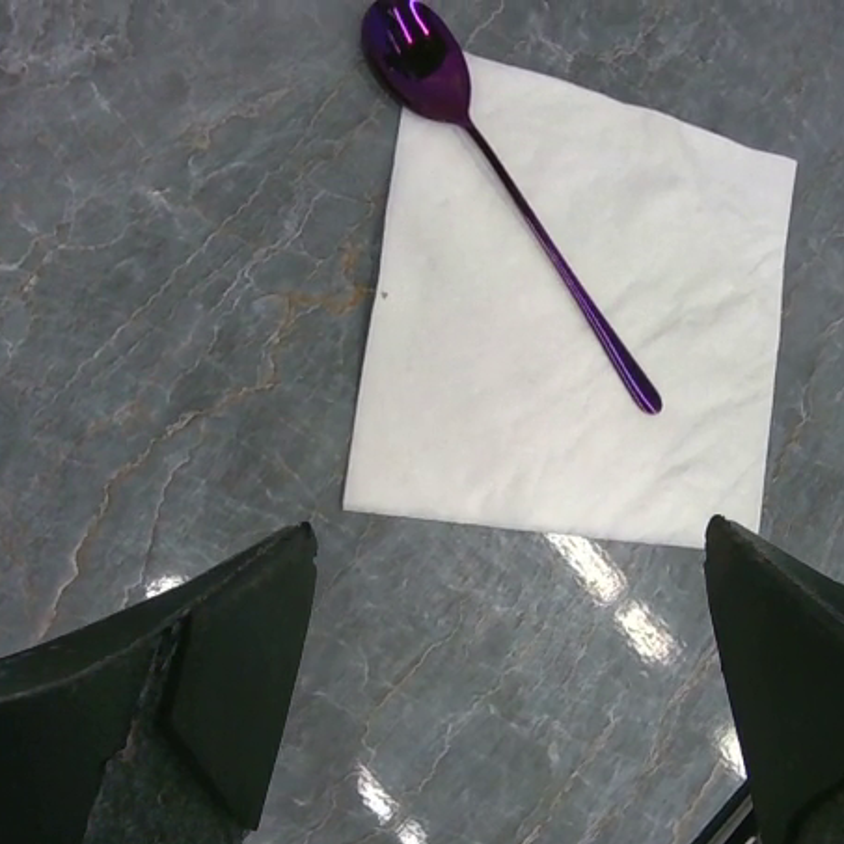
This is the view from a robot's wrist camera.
hey which is nearer the gripper tips, the napkin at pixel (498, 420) or the purple spoon?
Answer: the napkin
